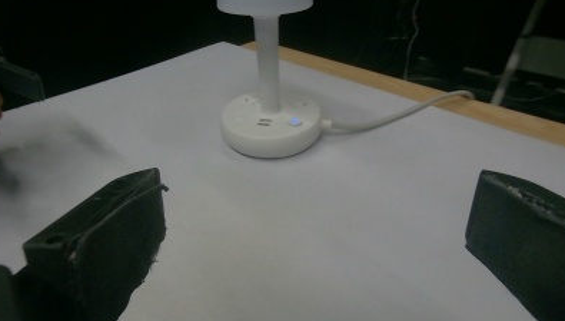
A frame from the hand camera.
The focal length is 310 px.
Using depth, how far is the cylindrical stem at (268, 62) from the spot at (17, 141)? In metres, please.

Best guess: 0.319 m.

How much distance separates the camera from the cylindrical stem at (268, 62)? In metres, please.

It's about 0.314 m away.

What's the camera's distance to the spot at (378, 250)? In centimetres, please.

Roughly 24.2 cm.

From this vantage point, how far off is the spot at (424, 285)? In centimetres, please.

Its depth is about 21.8 cm.

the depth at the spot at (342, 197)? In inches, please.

Close to 11.4 in.

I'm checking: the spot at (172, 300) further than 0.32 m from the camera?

no

